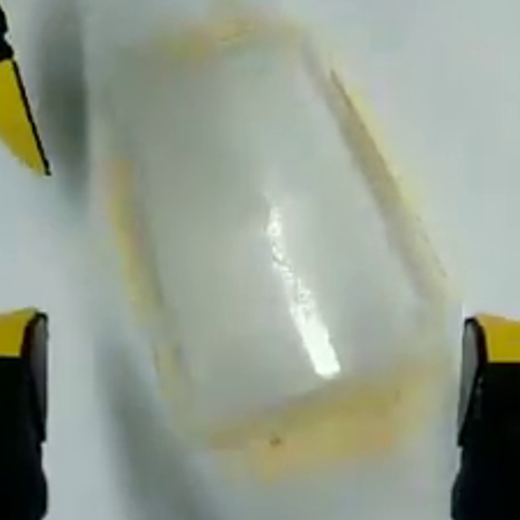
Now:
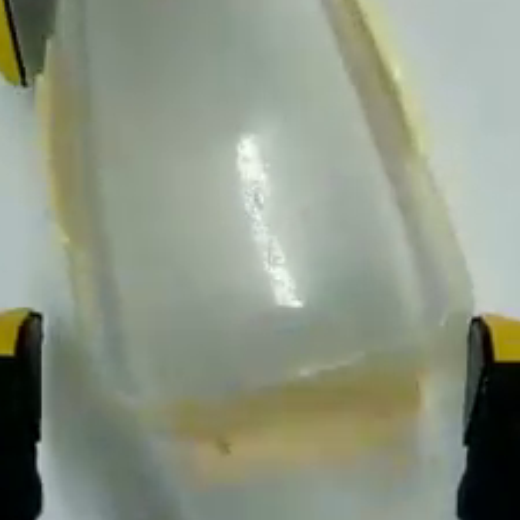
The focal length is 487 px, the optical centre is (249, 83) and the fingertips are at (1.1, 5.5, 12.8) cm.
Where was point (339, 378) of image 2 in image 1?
[356, 392]
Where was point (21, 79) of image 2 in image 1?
[46, 169]
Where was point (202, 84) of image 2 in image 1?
[227, 172]
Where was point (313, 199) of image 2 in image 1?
[323, 255]
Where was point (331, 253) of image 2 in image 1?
[342, 295]
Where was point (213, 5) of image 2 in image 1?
[228, 104]
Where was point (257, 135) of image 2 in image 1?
[275, 209]
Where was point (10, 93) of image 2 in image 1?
[44, 182]
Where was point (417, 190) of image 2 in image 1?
[409, 241]
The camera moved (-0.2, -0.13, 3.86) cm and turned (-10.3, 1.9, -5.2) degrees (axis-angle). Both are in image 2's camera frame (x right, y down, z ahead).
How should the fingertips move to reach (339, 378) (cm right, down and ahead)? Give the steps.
In image 1: (356, 392)
Lens distortion: too large to triangulate
Depth by eye ≈ 11.5 cm
Right of the camera ≈ 2.5 cm
Down from the camera ≈ 8.1 cm
Offset = (right, down, depth) - fingertips = (2.5, 8.1, 11.5) - (1.1, 5.5, 12.8) = (1.4, 2.6, -1.3) cm
Is that point where the fingertips would close? no
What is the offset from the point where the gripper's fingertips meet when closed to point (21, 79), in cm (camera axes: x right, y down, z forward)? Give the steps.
In image 1: (46, 169)
Lens distortion: too large to triangulate
Depth by eye ≈ 14.7 cm
Right of the camera ≈ -7.4 cm
Down from the camera ≈ -0.1 cm
Offset = (right, down, depth) - fingertips = (-7.4, -0.1, 14.7) - (1.1, 5.5, 12.8) = (-8.5, -5.6, 1.9) cm
Is that point where the fingertips would close? no
